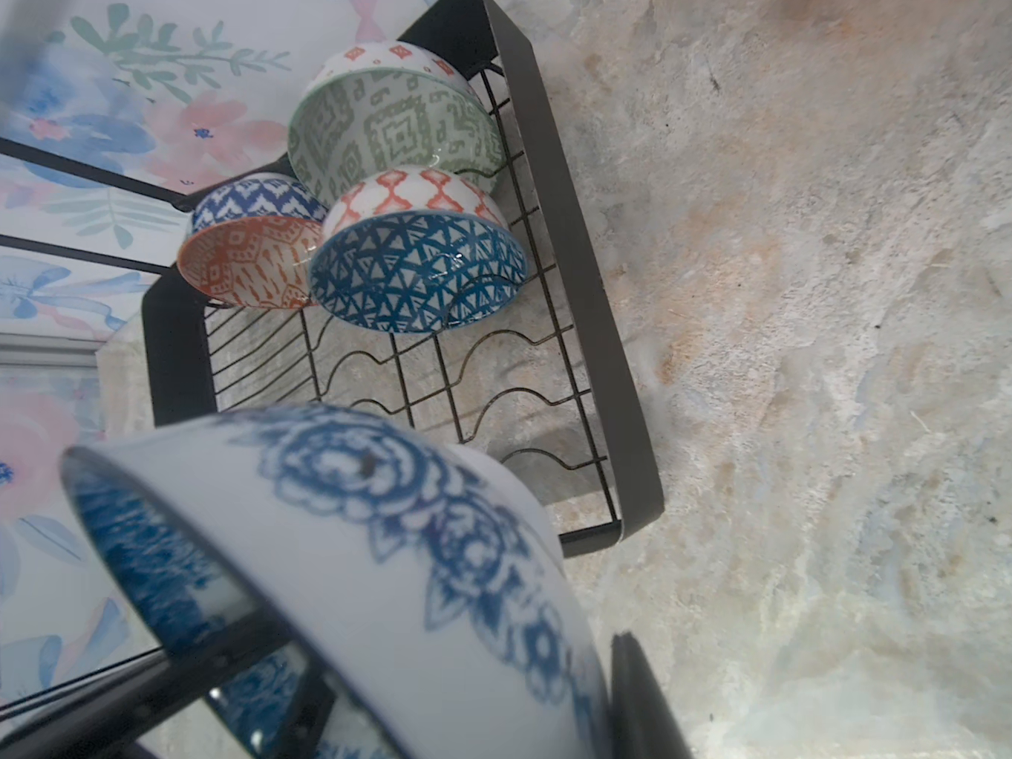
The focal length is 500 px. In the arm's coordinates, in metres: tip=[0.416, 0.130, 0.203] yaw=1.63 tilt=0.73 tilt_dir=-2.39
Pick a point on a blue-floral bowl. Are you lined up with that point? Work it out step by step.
Blue-floral bowl: at (393, 552)
Spot straight below the gripper: (745, 508)
Error right in the picture ≈ -0.004 m
Error up in the picture ≈ 0.027 m (measured parallel to the ground, though from here the point appears below the landing spot)
Picture right, in the arm's axes = (cos(yaw), sin(yaw)) = (cos(1.63), sin(1.63)) = (-0.059, 0.998)
Picture up, in the arm's axes = (-sin(yaw), cos(yaw)) = (-0.998, -0.059)
Move = error right × picture right + error up × picture up = -0.004 × (-0.059, 0.998) + 0.027 × (-0.998, -0.059) = (-0.027, -0.006) m
New position = tip + move = (0.416, 0.130) + (-0.027, -0.006) = (0.389, 0.124) m
Distance to move = √((-0.027)² + (-0.006)²) = 0.028 m
Lined up (within 0.02 m)? 0.028 ≥ 0.02, so no
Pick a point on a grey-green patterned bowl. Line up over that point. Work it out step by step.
Grey-green patterned bowl: at (387, 109)
Spot straight below the gripper: (745, 508)
Error right in the picture ≈ -0.156 m
Error up in the picture ≈ 0.194 m
Picture right, in the arm's axes = (cos(yaw), sin(yaw)) = (cos(1.63), sin(1.63)) = (-0.059, 0.998)
Picture up, in the arm's axes = (-sin(yaw), cos(yaw)) = (-0.998, -0.059)
Move = error right × picture right + error up × picture up = -0.156 × (-0.059, 0.998) + 0.194 × (-0.998, -0.059) = (-0.184, -0.167) m
New position = tip + move = (0.416, 0.130) + (-0.184, -0.167) = (0.232, -0.037) m
Distance to move = √((-0.184)² + (-0.167)²) = 0.248 m
Lined up already (within 0.02 m)? 0.248 ≥ 0.02, so no
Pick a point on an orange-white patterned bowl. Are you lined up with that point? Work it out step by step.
Orange-white patterned bowl: at (278, 215)
Spot straight below the gripper: (745, 508)
Error right in the picture ≈ -0.248 m
Error up in the picture ≈ 0.159 m
Picture right, in the arm's axes = (cos(yaw), sin(yaw)) = (cos(1.63), sin(1.63)) = (-0.059, 0.998)
Picture up, in the arm's axes = (-sin(yaw), cos(yaw)) = (-0.998, -0.059)
Move = error right × picture right + error up × picture up = -0.248 × (-0.059, 0.998) + 0.159 × (-0.998, -0.059) = (-0.144, -0.257) m
New position = tip + move = (0.416, 0.130) + (-0.144, -0.257) = (0.272, -0.127) m
Distance to move = √((-0.144)² + (-0.257)²) = 0.295 m
Lined up (within 0.02 m)? 0.295 ≥ 0.02, so no
